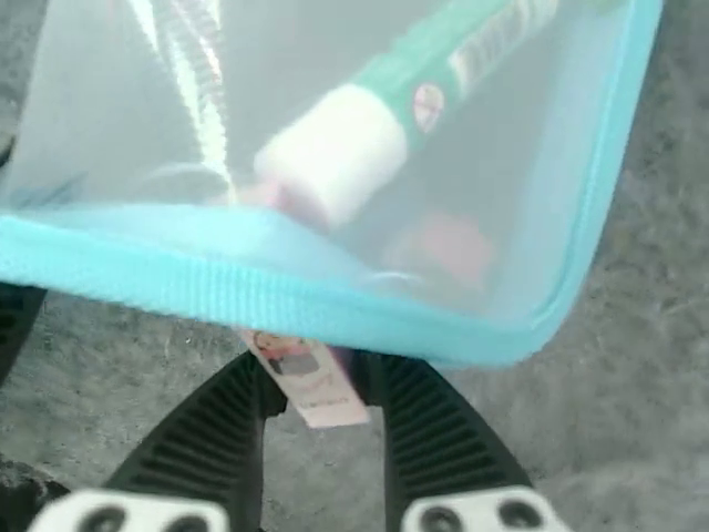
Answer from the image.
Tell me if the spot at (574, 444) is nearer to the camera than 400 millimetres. yes
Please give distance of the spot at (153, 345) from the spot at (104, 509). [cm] 15.9 centimetres
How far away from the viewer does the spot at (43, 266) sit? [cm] 9.4 centimetres
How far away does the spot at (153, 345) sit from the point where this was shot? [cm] 22.3 centimetres
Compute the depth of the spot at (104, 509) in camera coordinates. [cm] 7.4 centimetres
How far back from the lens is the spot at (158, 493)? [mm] 79 millimetres
